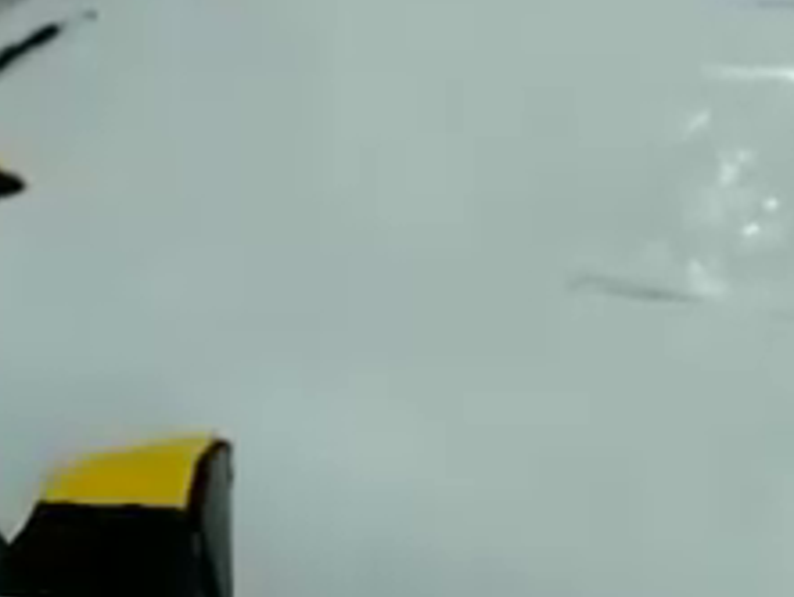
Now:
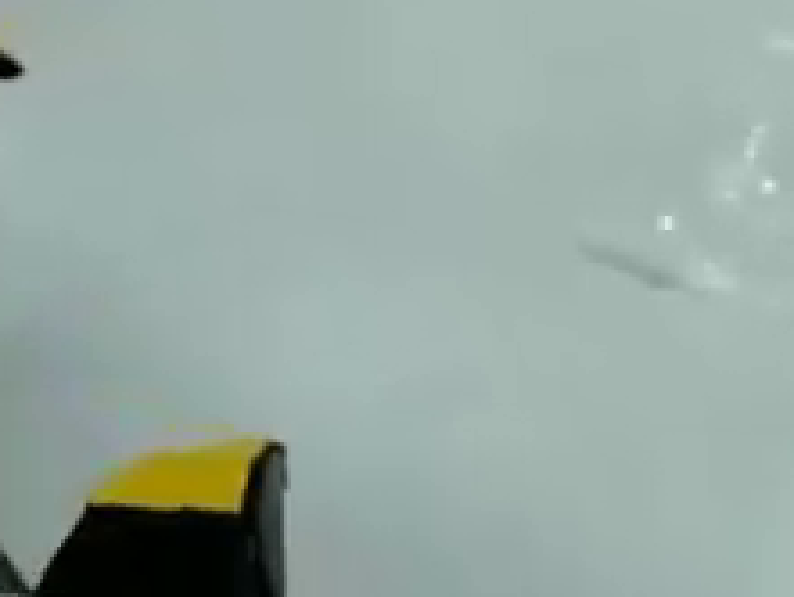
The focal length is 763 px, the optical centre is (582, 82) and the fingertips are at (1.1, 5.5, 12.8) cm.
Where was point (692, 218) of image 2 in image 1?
[667, 239]
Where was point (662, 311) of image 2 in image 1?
[652, 323]
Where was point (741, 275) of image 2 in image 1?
[725, 281]
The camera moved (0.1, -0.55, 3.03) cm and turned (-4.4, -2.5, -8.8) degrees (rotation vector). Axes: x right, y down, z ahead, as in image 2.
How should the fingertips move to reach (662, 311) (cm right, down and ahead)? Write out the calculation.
Same point in image 1: (652, 323)
Lens distortion: too large to triangulate
Depth by eye ≈ 29.0 cm
Right of the camera ≈ 3.2 cm
Down from the camera ≈ 9.0 cm
Offset = (right, down, depth) - fingertips = (3.2, 9.0, 29.0) - (1.1, 5.5, 12.8) = (2.1, 3.5, 16.2) cm
Is that point where the fingertips would close? no
